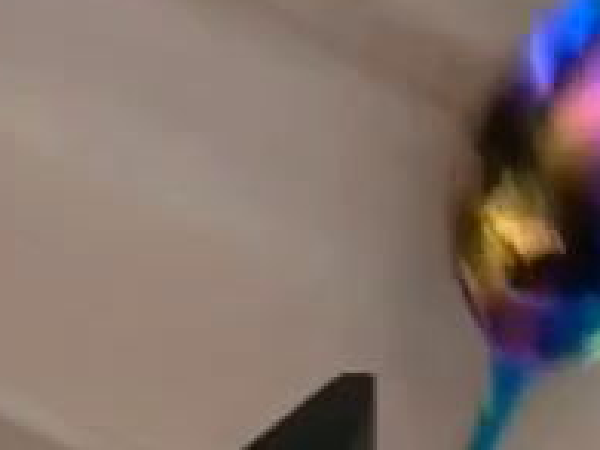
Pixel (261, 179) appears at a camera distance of 0.163 meters.
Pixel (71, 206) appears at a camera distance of 0.175 meters.
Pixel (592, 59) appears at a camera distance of 0.132 meters.
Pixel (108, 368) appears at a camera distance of 0.181 meters.
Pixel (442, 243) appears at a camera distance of 0.156 meters.
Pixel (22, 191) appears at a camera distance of 0.177 meters.
